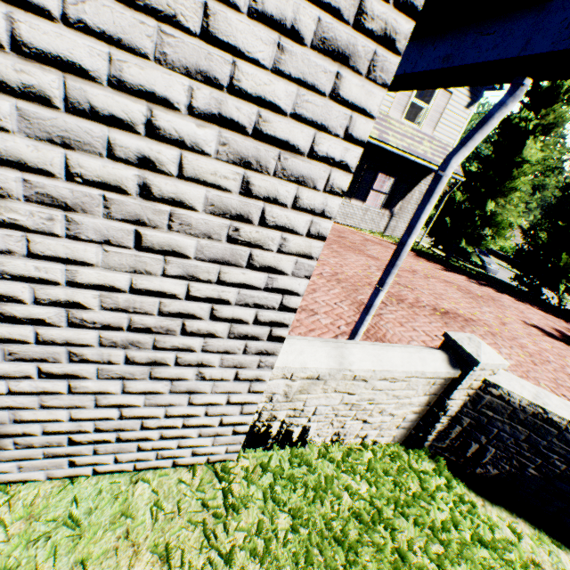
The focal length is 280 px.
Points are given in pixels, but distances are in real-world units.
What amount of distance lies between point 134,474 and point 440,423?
9.78 feet

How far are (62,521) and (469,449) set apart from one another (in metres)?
3.71

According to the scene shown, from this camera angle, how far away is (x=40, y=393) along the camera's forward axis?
1.51 meters

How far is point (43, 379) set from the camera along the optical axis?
4.83ft

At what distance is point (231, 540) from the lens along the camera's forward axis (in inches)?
77.5

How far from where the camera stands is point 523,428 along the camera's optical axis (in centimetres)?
287

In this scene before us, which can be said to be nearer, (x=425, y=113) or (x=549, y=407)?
(x=549, y=407)

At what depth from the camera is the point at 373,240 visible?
11.7m

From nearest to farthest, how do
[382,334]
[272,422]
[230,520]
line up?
[230,520] → [272,422] → [382,334]

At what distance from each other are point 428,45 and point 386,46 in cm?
186

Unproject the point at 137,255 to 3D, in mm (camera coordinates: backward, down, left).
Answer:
(-1277, -134, 661)

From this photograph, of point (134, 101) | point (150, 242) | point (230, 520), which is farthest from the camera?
point (230, 520)

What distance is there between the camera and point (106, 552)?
69.3 inches

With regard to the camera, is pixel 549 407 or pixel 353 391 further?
pixel 549 407

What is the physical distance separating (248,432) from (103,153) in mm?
2211

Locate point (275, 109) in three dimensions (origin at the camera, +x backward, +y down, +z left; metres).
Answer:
(-1.13, -0.70, 0.04)

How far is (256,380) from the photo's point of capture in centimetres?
192

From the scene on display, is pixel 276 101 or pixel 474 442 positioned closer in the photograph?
pixel 276 101

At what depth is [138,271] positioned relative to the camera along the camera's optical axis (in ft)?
4.32

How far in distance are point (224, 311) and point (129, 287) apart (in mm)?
477

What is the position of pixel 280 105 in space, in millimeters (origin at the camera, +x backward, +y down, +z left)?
(-1129, -711, 19)

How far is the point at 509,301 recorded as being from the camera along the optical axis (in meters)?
9.41

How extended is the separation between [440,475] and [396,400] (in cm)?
125
